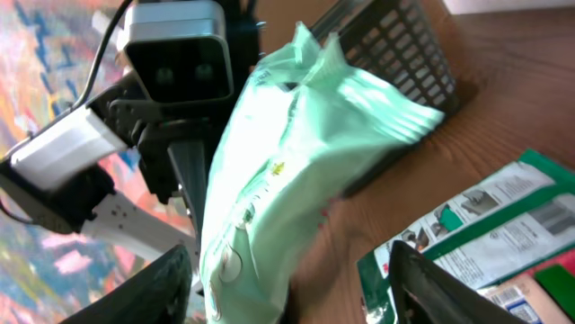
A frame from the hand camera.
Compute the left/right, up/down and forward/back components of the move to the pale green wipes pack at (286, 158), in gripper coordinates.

right by 0.001 meters, up by 0.036 meters and forward by 0.006 meters

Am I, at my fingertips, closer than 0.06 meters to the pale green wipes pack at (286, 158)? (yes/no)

yes

